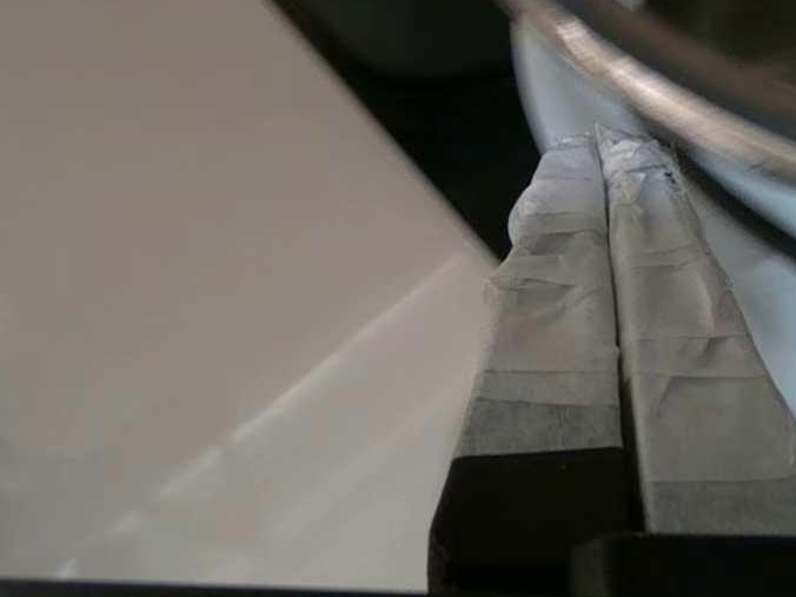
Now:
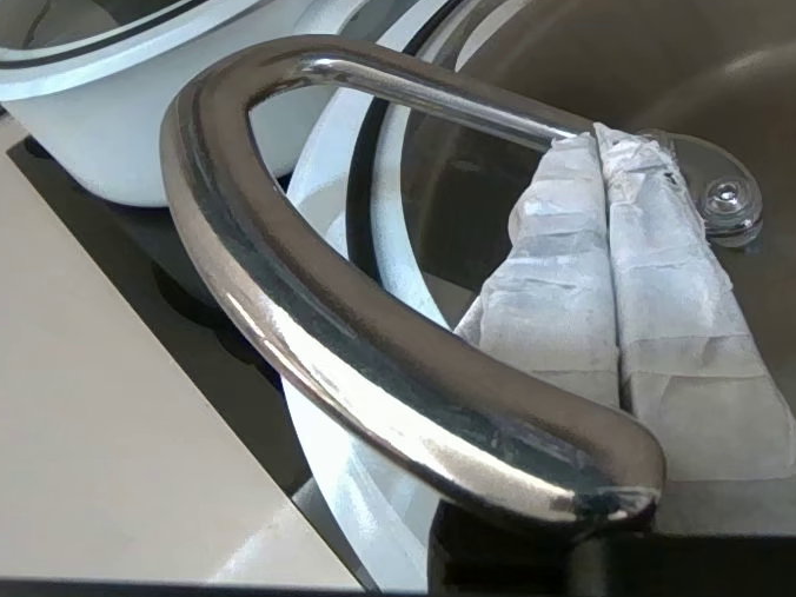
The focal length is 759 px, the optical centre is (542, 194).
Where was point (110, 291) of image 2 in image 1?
[288, 31]
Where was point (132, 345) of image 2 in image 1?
[311, 78]
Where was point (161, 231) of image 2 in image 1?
out of view
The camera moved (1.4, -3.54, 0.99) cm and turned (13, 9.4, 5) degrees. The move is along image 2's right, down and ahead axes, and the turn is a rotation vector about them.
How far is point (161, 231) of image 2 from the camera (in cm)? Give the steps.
Same point in image 1: out of view, so can't triangulate
Estimated depth ≈ 46.8 cm
